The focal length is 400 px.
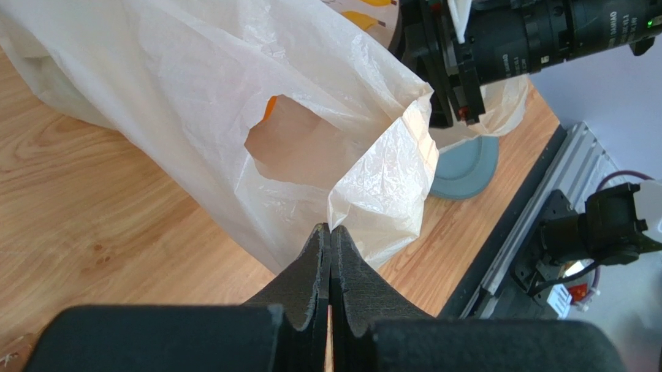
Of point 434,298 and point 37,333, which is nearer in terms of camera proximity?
point 37,333

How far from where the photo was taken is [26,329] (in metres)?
0.28

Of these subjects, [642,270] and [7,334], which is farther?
[642,270]

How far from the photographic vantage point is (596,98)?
72.0 cm

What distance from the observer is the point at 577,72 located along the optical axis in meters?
0.71

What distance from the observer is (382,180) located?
0.504ft

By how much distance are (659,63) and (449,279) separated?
1.708 ft

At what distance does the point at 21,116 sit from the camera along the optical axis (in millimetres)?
312

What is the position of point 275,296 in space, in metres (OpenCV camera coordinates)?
(-0.012, 0.023, 0.083)

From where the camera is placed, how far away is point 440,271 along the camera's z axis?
47.3 cm

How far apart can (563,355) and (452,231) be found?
19.34 inches

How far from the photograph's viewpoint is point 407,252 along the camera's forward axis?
18.00 inches

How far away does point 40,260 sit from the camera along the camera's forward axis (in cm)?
29.0

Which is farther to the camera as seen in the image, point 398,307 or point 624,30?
point 624,30

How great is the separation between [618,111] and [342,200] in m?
0.78

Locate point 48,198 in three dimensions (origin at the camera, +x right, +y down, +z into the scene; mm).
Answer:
(-217, 10, 304)

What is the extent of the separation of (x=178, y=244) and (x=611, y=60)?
0.74 meters
